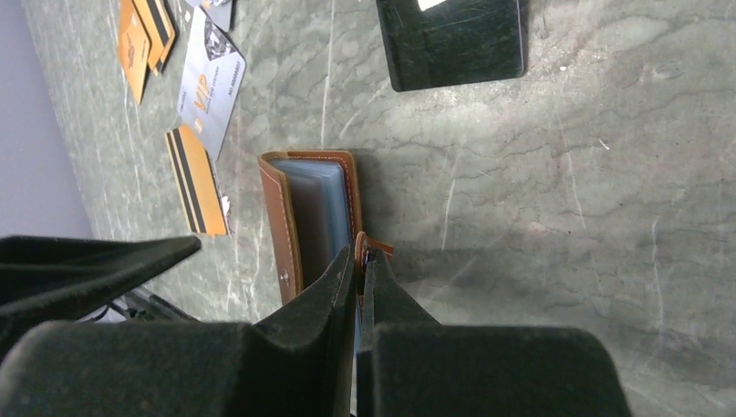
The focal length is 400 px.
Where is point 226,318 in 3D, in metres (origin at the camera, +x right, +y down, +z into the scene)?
(-0.123, 0.096, 0.347)

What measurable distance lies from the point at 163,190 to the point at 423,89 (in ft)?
1.013

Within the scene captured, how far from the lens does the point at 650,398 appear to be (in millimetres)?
120

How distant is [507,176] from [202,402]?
12.3cm

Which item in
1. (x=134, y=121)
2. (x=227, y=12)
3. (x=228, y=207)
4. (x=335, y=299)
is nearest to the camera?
(x=335, y=299)

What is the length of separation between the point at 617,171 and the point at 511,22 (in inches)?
2.11

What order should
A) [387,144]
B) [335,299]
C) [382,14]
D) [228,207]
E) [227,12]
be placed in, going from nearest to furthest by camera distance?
[335,299] → [382,14] → [387,144] → [227,12] → [228,207]

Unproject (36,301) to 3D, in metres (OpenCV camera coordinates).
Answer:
(-0.118, 0.033, 0.142)

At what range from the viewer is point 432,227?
0.162 meters

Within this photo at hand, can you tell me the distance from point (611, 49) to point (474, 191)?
61 millimetres

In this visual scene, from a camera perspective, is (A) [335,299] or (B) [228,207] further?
(B) [228,207]

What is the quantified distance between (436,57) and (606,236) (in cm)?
8.1

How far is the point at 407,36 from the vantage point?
143 mm

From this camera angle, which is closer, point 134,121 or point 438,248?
point 438,248

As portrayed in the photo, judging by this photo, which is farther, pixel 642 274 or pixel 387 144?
pixel 387 144

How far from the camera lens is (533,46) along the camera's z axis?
11.7cm

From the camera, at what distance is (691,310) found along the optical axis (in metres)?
0.106

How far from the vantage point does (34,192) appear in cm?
62.4

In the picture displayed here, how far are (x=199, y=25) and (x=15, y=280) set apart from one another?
167mm

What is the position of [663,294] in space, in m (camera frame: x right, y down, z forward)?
(0.085, 0.025, 0.110)

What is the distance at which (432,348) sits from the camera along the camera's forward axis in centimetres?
3.2

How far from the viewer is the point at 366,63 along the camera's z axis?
0.538 feet

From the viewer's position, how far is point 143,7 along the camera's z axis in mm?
288
